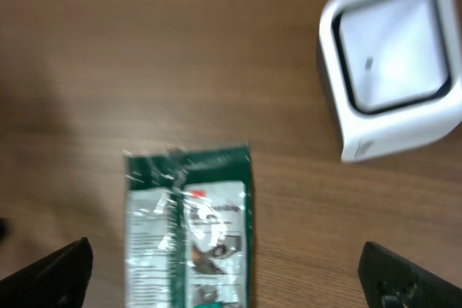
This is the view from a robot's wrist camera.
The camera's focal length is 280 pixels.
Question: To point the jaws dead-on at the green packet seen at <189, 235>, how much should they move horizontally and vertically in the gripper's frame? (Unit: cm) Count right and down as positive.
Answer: -3.7, 11.8

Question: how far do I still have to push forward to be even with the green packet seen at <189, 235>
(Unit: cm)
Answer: 14.5

